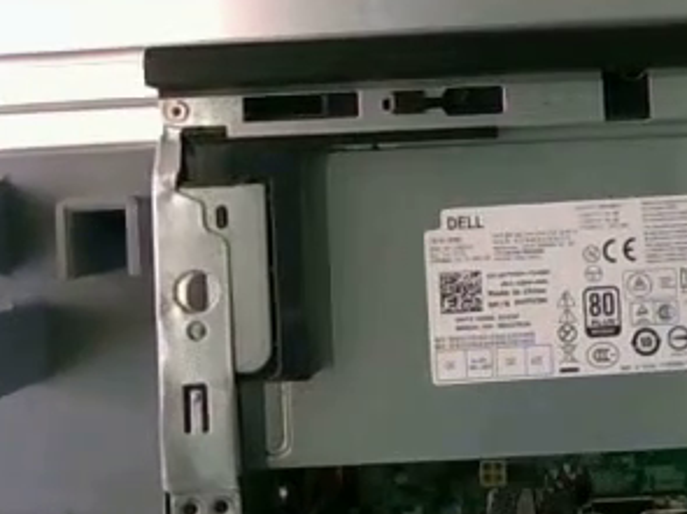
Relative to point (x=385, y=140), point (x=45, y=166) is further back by 17.5 centimetres.
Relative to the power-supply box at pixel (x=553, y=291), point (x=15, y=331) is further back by 15.5 centimetres.
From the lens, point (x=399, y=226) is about 22.3 centimetres away.
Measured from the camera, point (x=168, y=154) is 21.9 centimetres away.
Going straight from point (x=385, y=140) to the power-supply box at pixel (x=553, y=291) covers 5.4 centimetres.
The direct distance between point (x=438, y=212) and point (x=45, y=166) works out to 22.7 centimetres.
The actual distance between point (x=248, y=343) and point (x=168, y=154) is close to 4.7 centimetres.
